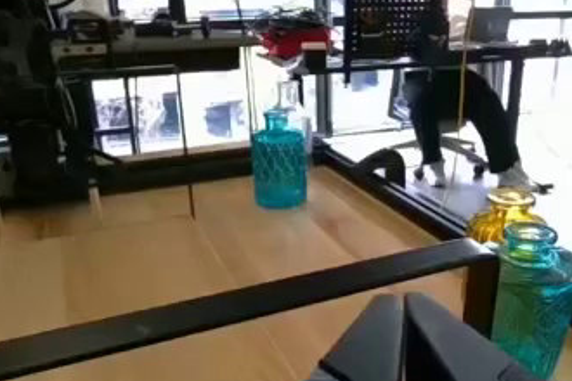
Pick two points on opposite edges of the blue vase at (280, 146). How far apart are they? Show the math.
Physical span: about 6.1 cm
Endpoints: (251, 148), (303, 145)
Span in pixels = sqrt((303 - 251)^2 + (148 - 145)^2) = 52 px
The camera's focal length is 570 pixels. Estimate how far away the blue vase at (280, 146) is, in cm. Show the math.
Distance = focal length * physical span / span in pixels = 570 * 6.1 / 52 = 66.9 cm
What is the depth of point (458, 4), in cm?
287.7
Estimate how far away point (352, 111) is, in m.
3.966
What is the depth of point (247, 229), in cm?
60.7
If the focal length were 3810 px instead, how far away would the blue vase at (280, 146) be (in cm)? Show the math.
Distance = focal length * physical span / span in pixels = 3810 * 6.1 / 52 = 446.9 cm
